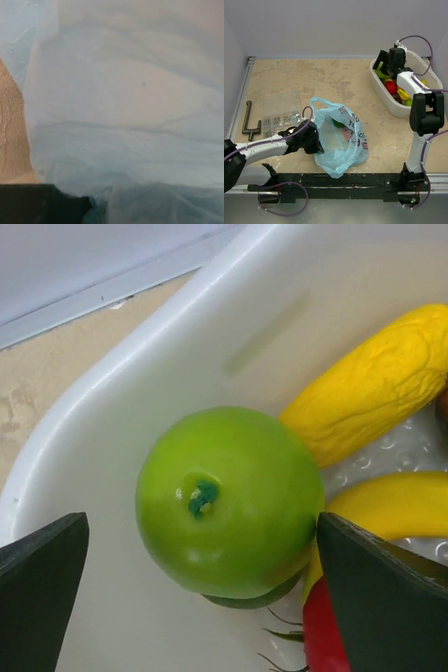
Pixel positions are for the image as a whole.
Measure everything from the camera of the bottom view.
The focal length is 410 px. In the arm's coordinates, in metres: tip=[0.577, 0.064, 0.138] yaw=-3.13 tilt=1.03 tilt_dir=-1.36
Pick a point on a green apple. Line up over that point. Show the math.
Green apple: at (231, 500)
Going straight down, the gripper lands at: (200, 525)
Gap right in the image ≈ 0.015 m
Gap up in the image ≈ 0.007 m
Image right, in the arm's axes = (cos(yaw), sin(yaw)) = (cos(-3.13), sin(-3.13)) = (-1.000, -0.012)
Image up, in the arm's axes = (-sin(yaw), cos(yaw)) = (0.012, -1.000)
Move = gap right * image right + gap up * image up = 0.015 * (-1.000, -0.012) + 0.007 * (0.012, -1.000) = (-0.015, -0.007) m
Target = tip + move = (0.577, 0.064) + (-0.015, -0.007) = (0.562, 0.057) m
Length of the move = sqrt((-0.015)^2 + (-0.007)^2) = 0.017 m
Lined up before moving (within 0.02 m)? 0.017 < 0.02, so yes
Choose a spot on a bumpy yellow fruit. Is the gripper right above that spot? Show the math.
Bumpy yellow fruit: at (385, 378)
Going straight down, the gripper lands at: (200, 525)
Gap right in the image ≈ 0.075 m
Gap up in the image ≈ 0.071 m
Image right, in the arm's axes = (cos(yaw), sin(yaw)) = (cos(-3.13), sin(-3.13)) = (-1.000, -0.012)
Image up, in the arm's axes = (-sin(yaw), cos(yaw)) = (0.012, -1.000)
Move = gap right * image right + gap up * image up = 0.075 * (-1.000, -0.012) + 0.071 * (0.012, -1.000) = (-0.074, -0.072) m
Target = tip + move = (0.577, 0.064) + (-0.074, -0.072) = (0.503, -0.008) m
Length of the move = sqrt((-0.074)^2 + (-0.072)^2) = 0.103 m
Lined up (within 0.02 m)? 0.103 >= 0.02, so no
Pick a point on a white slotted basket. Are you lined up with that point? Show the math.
White slotted basket: at (111, 410)
Going straight down, the gripper lands at: (200, 525)
Gap right in the image ≈ -0.026 m
Gap up in the image ≈ 0.039 m
Image right, in the arm's axes = (cos(yaw), sin(yaw)) = (cos(-3.13), sin(-3.13)) = (-1.000, -0.012)
Image up, in the arm's axes = (-sin(yaw), cos(yaw)) = (0.012, -1.000)
Move = gap right * image right + gap up * image up = -0.026 * (-1.000, -0.012) + 0.039 * (0.012, -1.000) = (0.026, -0.039) m
Target = tip + move = (0.577, 0.064) + (0.026, -0.039) = (0.603, 0.025) m
Length of the move = sqrt(0.026^2 + (-0.039)^2) = 0.047 m
Lined up (within 0.02 m)? 0.047 >= 0.02, so no
